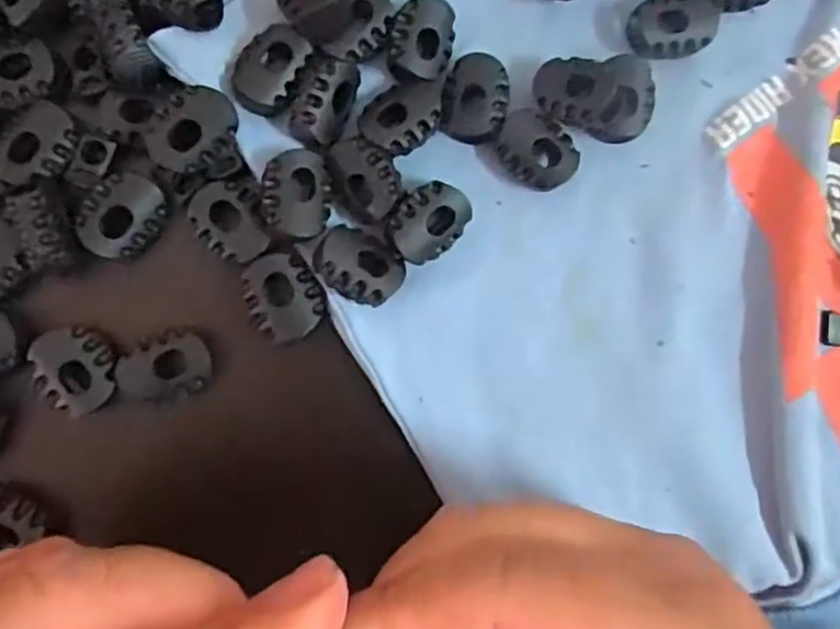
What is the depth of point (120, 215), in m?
0.169
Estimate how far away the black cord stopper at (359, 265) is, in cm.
17.2
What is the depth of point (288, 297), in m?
0.170
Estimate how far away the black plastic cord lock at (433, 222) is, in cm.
17.8
